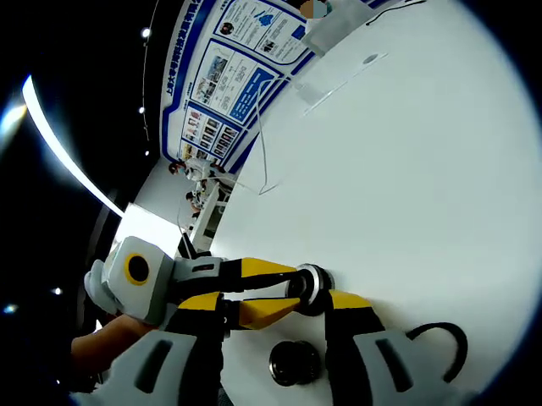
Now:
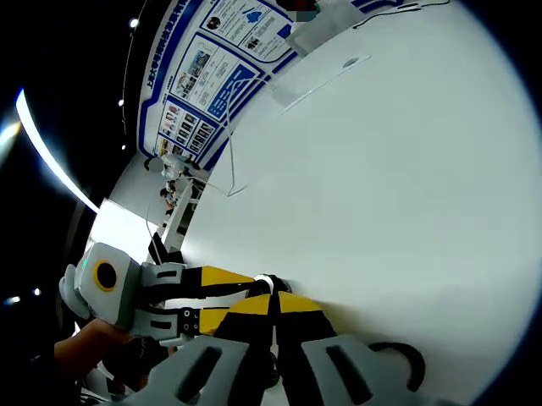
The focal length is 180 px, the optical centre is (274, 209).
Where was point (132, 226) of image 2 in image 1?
[159, 229]
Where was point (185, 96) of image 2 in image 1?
[206, 101]
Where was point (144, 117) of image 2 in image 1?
[166, 124]
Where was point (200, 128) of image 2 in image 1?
[223, 132]
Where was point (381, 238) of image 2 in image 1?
[419, 219]
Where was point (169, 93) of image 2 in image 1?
[190, 99]
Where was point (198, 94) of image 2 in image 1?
[219, 99]
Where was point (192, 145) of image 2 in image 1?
[216, 149]
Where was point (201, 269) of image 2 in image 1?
[240, 261]
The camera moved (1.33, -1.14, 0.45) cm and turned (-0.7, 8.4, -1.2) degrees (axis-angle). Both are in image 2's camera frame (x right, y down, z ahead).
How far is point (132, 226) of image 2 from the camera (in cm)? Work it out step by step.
In image 1: (159, 229)
Lens distortion: too large to triangulate
Depth by eye: about 312.5 cm
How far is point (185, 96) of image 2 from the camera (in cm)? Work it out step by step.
In image 1: (206, 101)
Lens distortion: too large to triangulate
Depth by eye: about 205.2 cm
